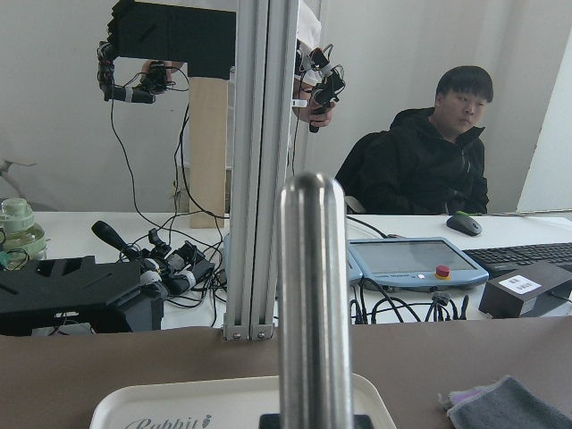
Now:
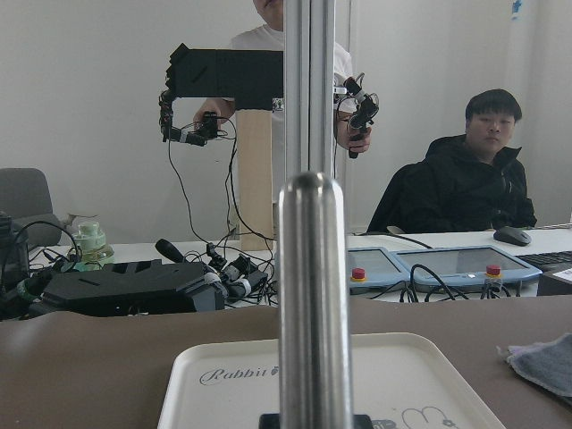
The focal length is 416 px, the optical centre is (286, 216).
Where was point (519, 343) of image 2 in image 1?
[460, 387]
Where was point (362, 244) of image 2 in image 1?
hidden
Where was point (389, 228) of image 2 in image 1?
[346, 199]
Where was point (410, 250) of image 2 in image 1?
[364, 239]
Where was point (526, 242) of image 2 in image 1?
[477, 232]
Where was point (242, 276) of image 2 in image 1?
[187, 267]
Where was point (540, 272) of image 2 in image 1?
[487, 274]
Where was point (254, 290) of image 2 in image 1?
[198, 281]
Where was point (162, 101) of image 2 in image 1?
[102, 56]
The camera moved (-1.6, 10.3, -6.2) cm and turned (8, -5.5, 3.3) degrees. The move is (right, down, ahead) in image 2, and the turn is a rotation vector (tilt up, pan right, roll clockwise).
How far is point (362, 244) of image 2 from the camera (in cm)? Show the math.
Same point in image 1: hidden, so can't triangulate
Depth by eye ≈ 120.1 cm
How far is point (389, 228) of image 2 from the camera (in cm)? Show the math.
Same point in image 1: (346, 199)
Lens distortion: small
Corrected for the turn = (346, 199) rotated by (-8, 5.5, -3.3) degrees = (388, 253)
Shift in y = 253 − 228 = 25 px
Pixels from centre = 253 − 216 = 37 px
Depth = (focal length × move down − pixels from centre × move ahead) / shift = (416 × 10.3 − 37 × (-6.2)) / 25 = (4284.8 − (-229.4)) / 25 = 4514.2 / 25 = 180.6 cm
